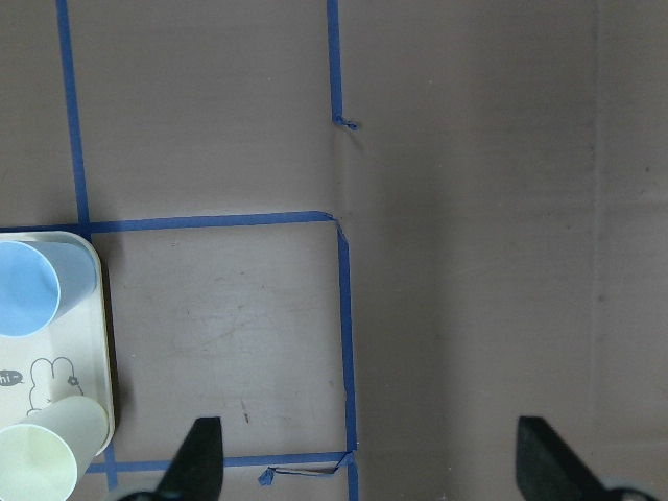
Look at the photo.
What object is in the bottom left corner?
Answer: a white cup
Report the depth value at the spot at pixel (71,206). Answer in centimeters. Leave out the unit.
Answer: 45.1
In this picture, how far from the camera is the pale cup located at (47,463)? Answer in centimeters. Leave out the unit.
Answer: 44.1
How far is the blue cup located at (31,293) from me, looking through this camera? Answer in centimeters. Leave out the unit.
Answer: 44.3
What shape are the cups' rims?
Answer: round
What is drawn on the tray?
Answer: a cartoon bunny
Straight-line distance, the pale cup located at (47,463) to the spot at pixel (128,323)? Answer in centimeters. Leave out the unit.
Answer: 14.4
